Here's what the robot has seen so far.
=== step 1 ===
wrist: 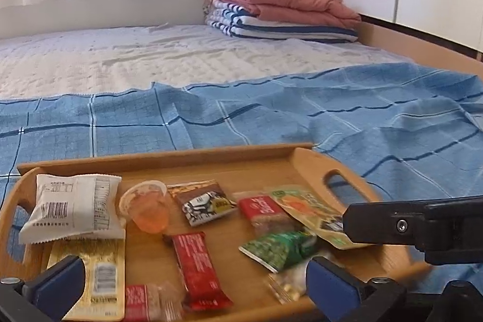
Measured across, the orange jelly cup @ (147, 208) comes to 4.6 cm.
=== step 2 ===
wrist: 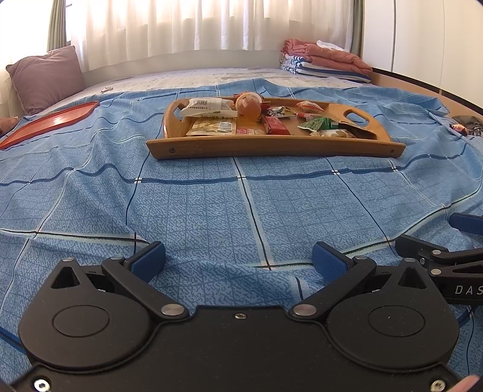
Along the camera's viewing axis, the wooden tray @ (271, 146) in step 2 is 26.9 cm out.
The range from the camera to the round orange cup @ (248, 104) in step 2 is 36.7 cm.
